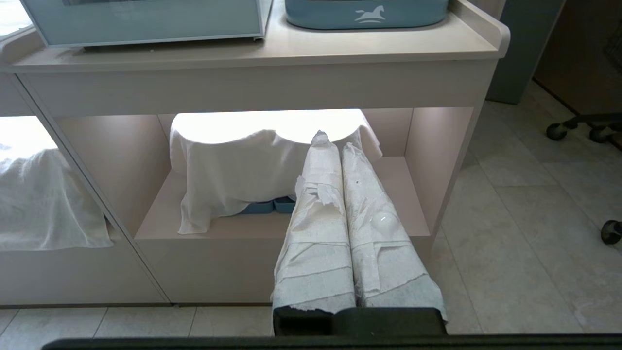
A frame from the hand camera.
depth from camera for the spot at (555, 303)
44.9 inches
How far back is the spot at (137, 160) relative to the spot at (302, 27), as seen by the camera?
10.4 inches
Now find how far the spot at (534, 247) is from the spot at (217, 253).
49.8 inches
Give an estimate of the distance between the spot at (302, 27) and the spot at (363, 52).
7.1 inches
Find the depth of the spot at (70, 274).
39.3 inches
